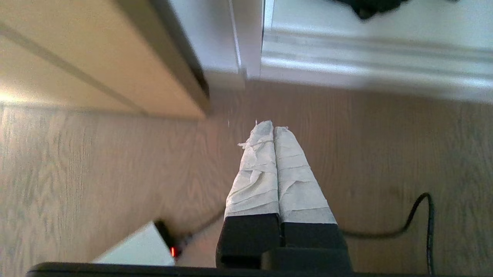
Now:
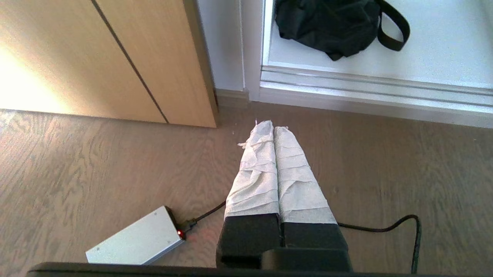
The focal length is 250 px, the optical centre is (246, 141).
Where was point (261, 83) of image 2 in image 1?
[262, 55]
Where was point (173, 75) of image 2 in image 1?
[136, 80]
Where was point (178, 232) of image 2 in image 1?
[172, 250]
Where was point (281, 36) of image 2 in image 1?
out of view
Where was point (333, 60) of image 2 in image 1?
[362, 18]
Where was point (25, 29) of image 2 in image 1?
out of view
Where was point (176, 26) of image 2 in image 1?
[117, 32]
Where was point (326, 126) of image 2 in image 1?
[344, 110]
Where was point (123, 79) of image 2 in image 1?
[68, 83]
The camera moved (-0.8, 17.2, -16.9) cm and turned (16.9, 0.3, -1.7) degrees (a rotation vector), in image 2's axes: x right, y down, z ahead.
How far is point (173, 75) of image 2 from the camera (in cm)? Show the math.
Match in image 1: (136, 80)
Lens distortion: small
With the camera's turn undone = (136, 80) rotated by (-16.9, -0.3, 1.7) degrees = (138, 152)
Shift in y = 152 − 75 = 77 px
Pixels from centre = 152 − 141 = 11 px
Depth = (focal length × move down − pixels from centre × move ahead) / shift = (250 × 17.2 − 11 × (-16.9)) / 77 = (4300 − (-185.9)) / 77 = 4485.9 / 77 = 58.3 cm
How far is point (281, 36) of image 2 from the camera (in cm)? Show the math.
Match in image 1: out of view, so can't triangulate
Estimated depth ≈ 85.1 cm
